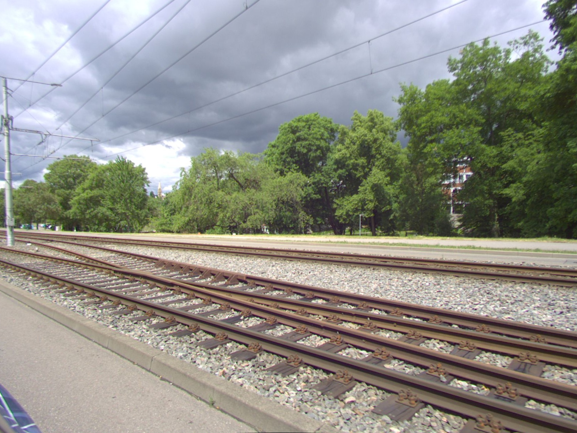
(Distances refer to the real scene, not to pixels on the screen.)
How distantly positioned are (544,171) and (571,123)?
983 cm

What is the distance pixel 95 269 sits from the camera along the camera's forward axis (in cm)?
1109

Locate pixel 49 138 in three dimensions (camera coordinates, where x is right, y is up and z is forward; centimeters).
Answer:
(-1582, 500, 2358)

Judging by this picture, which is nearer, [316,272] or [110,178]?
[316,272]

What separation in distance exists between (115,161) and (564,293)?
59.6 m

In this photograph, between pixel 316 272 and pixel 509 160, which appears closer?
pixel 316 272

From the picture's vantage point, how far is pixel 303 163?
4901cm

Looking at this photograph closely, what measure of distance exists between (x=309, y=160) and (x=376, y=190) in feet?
29.6

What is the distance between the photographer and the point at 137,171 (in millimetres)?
67554

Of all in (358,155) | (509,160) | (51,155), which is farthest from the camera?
(358,155)

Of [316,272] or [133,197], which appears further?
[133,197]

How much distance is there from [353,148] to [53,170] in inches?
2598

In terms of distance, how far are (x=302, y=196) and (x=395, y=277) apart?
33473mm

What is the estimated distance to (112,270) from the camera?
406 inches

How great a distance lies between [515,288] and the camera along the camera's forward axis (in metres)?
6.70

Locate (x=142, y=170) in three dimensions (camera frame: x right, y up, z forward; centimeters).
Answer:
(-2748, 832, 6739)

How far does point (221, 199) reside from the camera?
3580 cm

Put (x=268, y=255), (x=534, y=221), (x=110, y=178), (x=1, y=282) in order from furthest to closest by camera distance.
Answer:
(x=110, y=178) > (x=534, y=221) > (x=268, y=255) > (x=1, y=282)

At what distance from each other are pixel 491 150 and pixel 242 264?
2807 cm

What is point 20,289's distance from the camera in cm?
774

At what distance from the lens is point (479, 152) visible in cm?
3206

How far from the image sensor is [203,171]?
1588 inches

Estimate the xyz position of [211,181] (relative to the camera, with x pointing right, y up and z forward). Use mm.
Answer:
(-9665, 4253, 45075)
